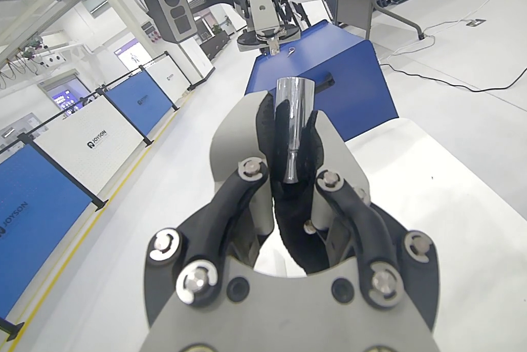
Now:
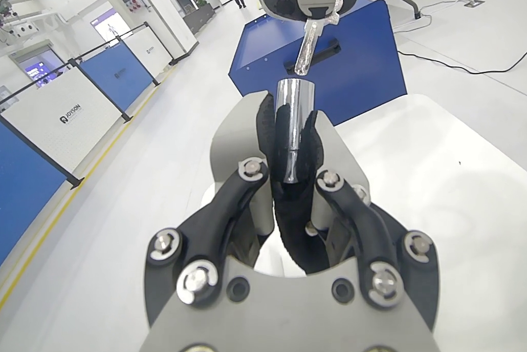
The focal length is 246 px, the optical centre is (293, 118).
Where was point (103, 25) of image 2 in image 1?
[126, 54]
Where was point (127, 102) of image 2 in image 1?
[149, 126]
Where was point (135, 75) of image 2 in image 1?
[156, 101]
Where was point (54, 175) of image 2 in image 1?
[80, 197]
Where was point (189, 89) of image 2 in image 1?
[206, 113]
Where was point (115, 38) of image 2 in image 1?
[138, 67]
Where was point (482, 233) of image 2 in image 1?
[444, 235]
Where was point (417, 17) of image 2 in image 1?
[421, 38]
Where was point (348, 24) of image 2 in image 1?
[341, 60]
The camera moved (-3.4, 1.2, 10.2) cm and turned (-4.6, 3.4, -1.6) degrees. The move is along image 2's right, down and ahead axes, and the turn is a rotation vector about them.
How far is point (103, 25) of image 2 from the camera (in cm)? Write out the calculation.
Same point in image 1: (126, 54)
Lens distortion: too large to triangulate
Depth by eye ≈ 541.3 cm
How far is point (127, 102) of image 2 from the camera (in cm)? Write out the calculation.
Same point in image 1: (149, 126)
Lens distortion: small
Corrected for the turn = (149, 126) rotated by (4.6, -3.4, 1.6) degrees = (129, 102)
Disparity in x = 129 - 127 = 2 px, too small to triangulate
Depth by eye ≈ 408.5 cm
